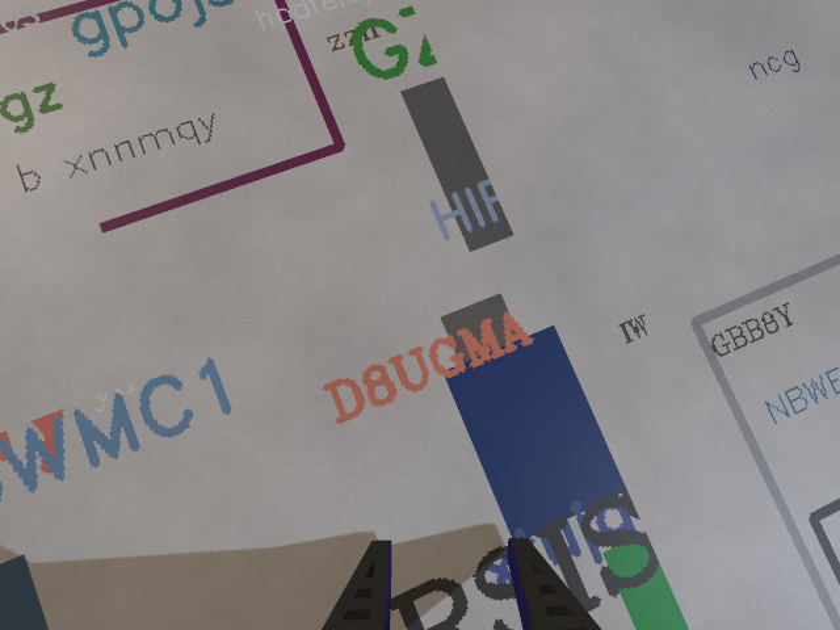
> What's the distance from my viewpoint to pixel x=717, y=234? Roughly is fine.
Approximately 7 inches.
> Which of the two, pixel x=688, y=487 or pixel x=778, y=5, is closer to the fingers of the gripper?
Pixel x=688, y=487.
> Does the end effector need a leftward or rightward shift to align with pixel x=717, y=234?
Right.
